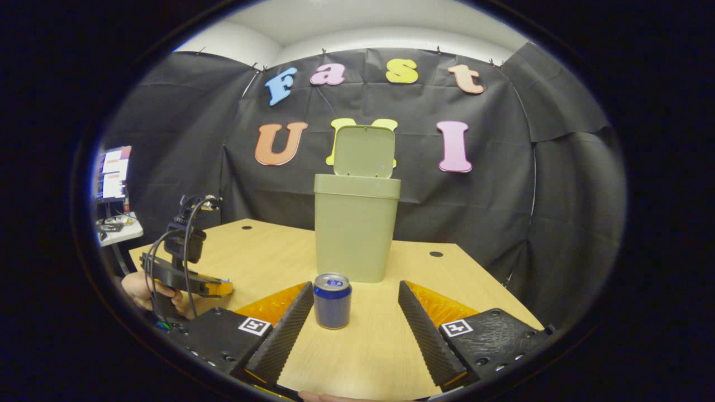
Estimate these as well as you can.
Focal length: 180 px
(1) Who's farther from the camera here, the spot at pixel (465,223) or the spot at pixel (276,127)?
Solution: the spot at pixel (276,127)
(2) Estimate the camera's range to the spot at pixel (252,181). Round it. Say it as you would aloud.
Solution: eighty-eight centimetres
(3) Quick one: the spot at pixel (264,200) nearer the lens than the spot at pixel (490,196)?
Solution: no
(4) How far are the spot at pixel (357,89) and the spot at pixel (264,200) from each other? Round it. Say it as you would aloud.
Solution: eighty-nine centimetres
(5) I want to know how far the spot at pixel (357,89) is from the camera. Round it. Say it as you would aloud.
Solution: eighty-one centimetres
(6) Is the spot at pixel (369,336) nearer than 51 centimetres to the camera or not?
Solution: yes
